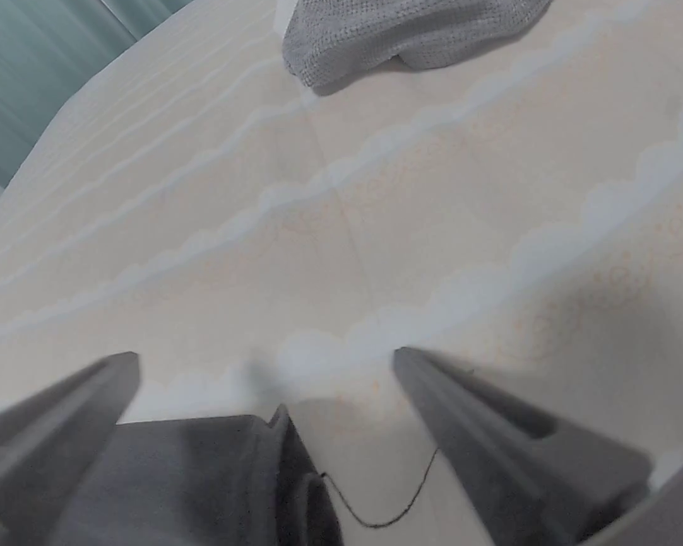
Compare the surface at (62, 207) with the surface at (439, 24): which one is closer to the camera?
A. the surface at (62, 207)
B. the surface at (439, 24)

B.

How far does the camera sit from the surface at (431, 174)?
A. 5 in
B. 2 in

A.

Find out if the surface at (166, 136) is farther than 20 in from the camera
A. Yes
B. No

B.

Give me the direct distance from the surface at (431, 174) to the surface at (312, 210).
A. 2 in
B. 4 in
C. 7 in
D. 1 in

A.

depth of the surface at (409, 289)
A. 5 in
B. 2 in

A.

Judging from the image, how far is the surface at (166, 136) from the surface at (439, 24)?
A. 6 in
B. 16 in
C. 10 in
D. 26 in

C.

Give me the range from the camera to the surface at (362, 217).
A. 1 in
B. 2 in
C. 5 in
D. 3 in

C.

